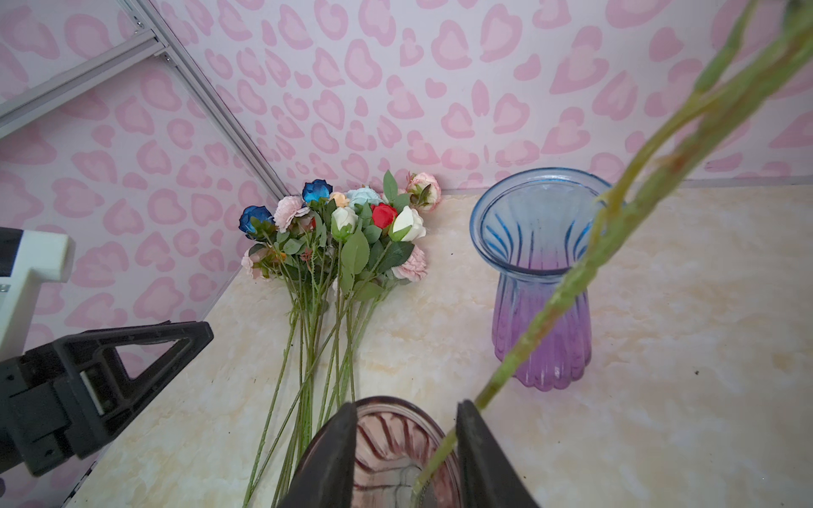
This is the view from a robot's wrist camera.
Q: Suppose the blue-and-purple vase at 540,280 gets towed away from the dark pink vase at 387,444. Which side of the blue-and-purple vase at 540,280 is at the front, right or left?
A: right
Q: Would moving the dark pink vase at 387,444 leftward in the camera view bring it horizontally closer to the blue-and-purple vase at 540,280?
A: no
